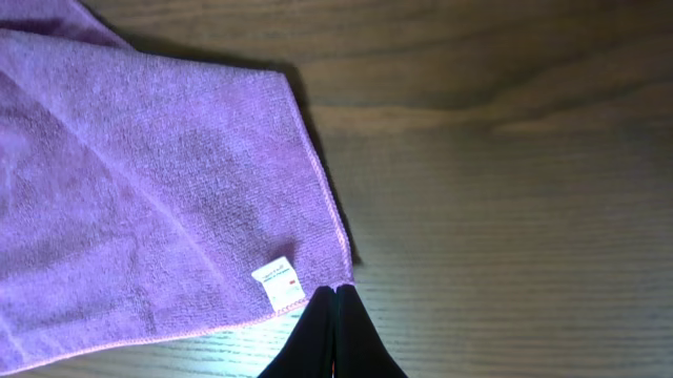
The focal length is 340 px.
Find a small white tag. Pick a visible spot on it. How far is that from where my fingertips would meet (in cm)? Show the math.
Where the fingertips would meet: at (332, 312), depth: about 9.5 cm
Small white tag: at (277, 274), depth: about 20.2 cm
Forward = object depth - fingertip depth = 20.2 - 9.5 = 10.7 cm
Right of the fingertips: about -3.3 cm
Down from the fingertips: about 1.7 cm
Straight-line distance = sqrt(forward^2 + right^2 + down^2) = sqrt(10.7^2 + (-3.3)^2 + 1.7^2) = 11.3 cm
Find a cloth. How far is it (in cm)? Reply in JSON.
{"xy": [164, 189], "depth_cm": 19.4}
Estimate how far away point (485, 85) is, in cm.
18.7
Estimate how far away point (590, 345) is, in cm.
18.8
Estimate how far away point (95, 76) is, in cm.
18.9
